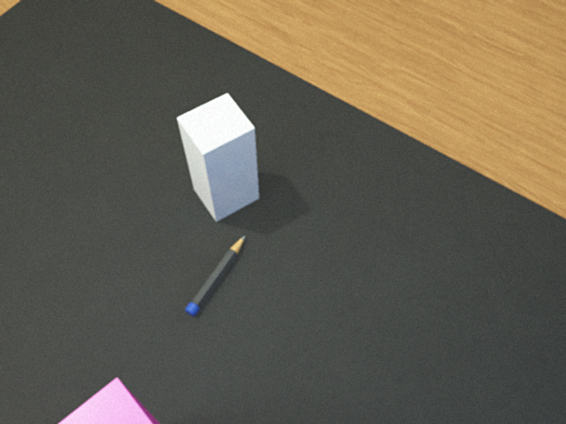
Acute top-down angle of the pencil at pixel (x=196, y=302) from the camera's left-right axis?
about 59 degrees

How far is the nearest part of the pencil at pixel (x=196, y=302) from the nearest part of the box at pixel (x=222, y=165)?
about 1.2 inches

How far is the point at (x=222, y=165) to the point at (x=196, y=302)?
about 4.8 inches

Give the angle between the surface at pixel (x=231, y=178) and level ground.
about 90 degrees

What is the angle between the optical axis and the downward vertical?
about 30 degrees

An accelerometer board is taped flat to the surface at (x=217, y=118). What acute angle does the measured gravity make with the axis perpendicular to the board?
about 0 degrees

